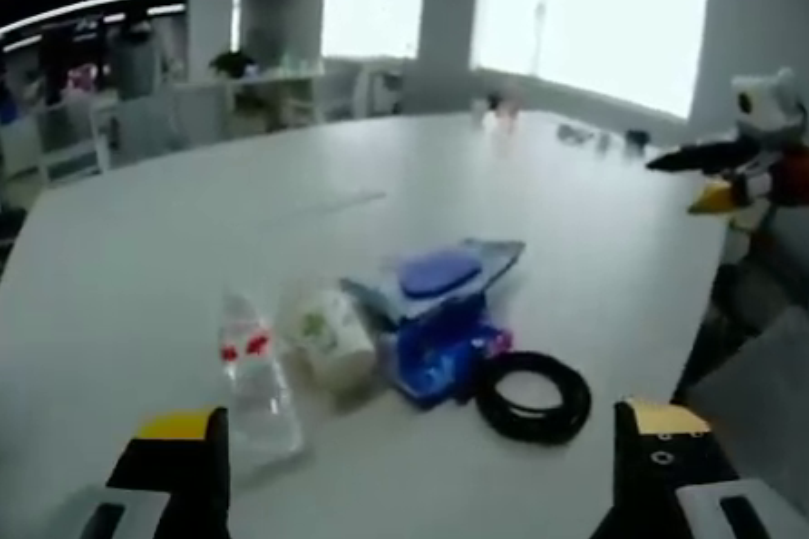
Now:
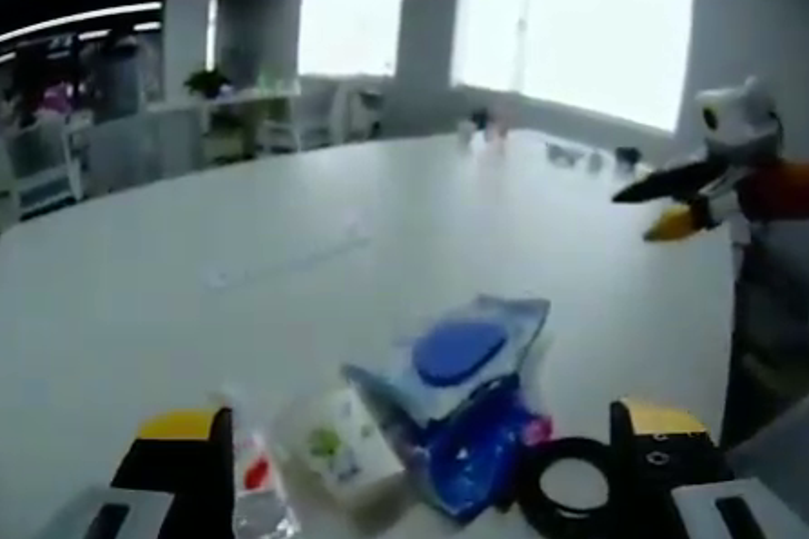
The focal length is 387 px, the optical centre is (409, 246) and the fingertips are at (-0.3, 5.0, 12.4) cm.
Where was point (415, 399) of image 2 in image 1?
[394, 304]
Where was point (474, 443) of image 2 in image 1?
[440, 346]
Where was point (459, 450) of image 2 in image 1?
[427, 350]
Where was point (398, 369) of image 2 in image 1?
[386, 286]
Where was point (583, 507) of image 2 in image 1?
[536, 407]
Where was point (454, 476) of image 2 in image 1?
[420, 368]
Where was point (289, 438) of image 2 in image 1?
[288, 328]
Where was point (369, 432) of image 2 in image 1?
[350, 320]
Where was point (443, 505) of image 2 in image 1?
[407, 389]
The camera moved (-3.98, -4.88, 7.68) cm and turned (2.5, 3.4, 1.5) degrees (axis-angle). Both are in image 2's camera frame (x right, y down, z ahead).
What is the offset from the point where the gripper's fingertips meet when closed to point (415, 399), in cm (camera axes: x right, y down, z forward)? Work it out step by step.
Same point in image 1: (394, 304)
Lens distortion: too large to triangulate
Estimated depth ≈ 28.6 cm
Right of the camera ≈ 0.5 cm
Down from the camera ≈ 12.0 cm
From the fingertips = (right, down, depth) - fingertips = (0.5, 12.0, 28.6) - (-0.3, 5.0, 12.4) = (0.8, 7.0, 16.2) cm
Between the fingers? no
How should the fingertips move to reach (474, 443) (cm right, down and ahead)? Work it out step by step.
Same point in image 1: (440, 346)
Lens distortion: too large to triangulate
Estimated depth ≈ 28.0 cm
Right of the camera ≈ 5.2 cm
Down from the camera ≈ 15.9 cm
From the fingertips = (right, down, depth) - fingertips = (5.2, 15.9, 28.0) - (-0.3, 5.0, 12.4) = (5.5, 10.9, 15.6) cm
Between the fingers? no
